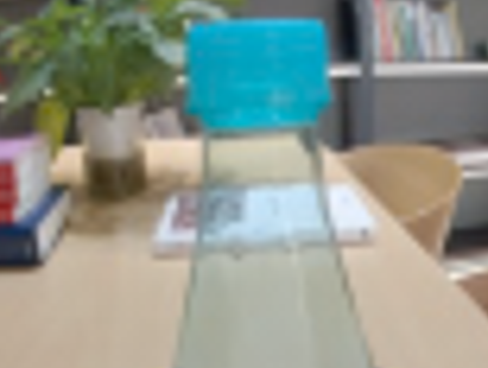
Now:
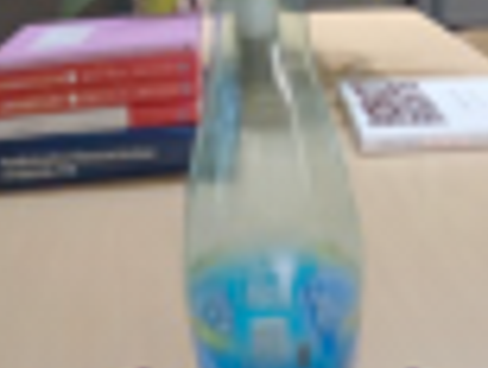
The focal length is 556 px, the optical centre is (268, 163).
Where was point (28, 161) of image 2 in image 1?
out of view
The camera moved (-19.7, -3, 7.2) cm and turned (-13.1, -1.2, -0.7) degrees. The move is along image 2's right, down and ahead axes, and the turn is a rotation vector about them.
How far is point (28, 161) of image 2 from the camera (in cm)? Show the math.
Match in image 1: out of view, so can't triangulate
Depth ≈ 47.4 cm
